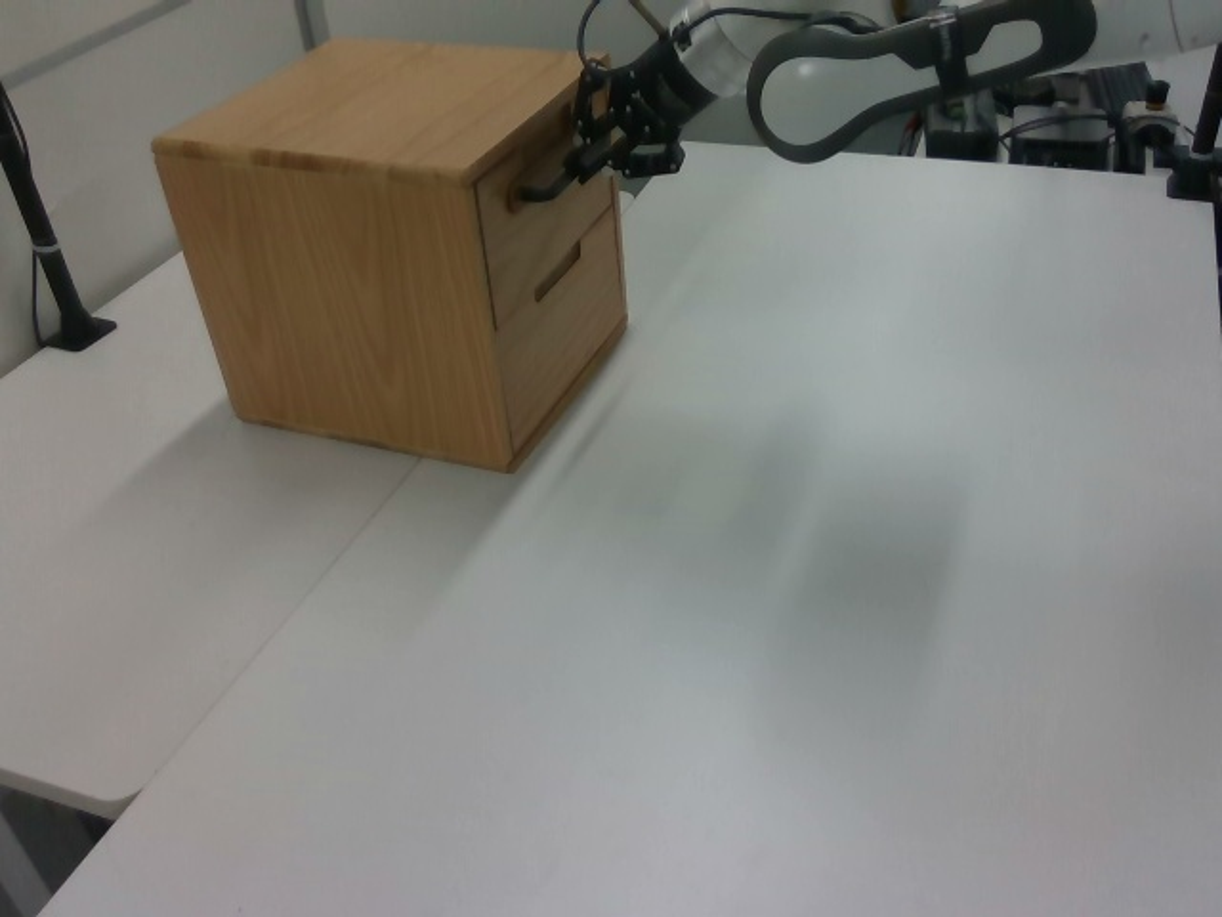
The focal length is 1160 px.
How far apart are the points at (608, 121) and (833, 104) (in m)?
0.278
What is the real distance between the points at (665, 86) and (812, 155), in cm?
18.2
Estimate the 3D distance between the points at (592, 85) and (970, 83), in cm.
37.0
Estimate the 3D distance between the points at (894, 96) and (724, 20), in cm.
18.4
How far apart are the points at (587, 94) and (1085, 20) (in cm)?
45.1
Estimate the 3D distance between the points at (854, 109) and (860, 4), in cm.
12.1
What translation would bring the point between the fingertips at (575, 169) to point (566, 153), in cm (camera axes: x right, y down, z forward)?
-0.9, -1.1, -1.7
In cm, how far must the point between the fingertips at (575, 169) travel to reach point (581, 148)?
3.4
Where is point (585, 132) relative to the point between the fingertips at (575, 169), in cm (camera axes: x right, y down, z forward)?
1.1, -2.5, -4.3
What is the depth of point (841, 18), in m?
0.957
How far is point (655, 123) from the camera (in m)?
1.101
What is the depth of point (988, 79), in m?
0.859
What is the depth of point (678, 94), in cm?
104.7
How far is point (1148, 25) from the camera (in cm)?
83.3
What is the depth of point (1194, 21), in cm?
82.7
